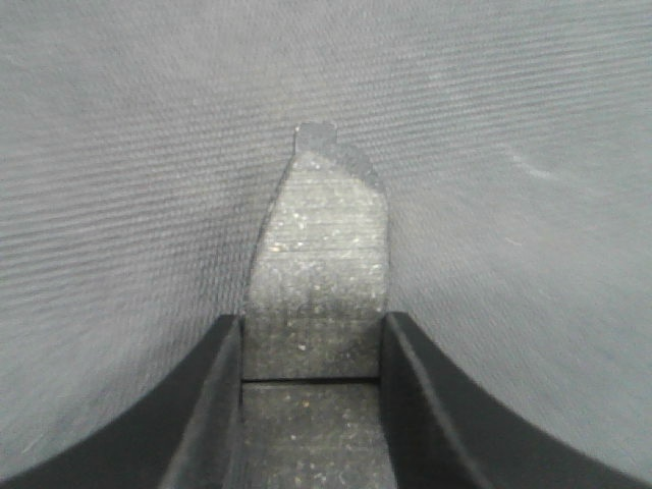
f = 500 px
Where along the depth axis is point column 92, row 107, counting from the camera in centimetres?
The camera is 13 centimetres from point column 92, row 107.
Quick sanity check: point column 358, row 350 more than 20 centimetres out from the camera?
Nope.
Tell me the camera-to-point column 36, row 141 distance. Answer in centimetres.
It's about 13 centimetres away.
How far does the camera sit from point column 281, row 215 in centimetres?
About 12 centimetres from the camera.
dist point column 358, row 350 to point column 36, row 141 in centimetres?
Roughly 10 centimetres.
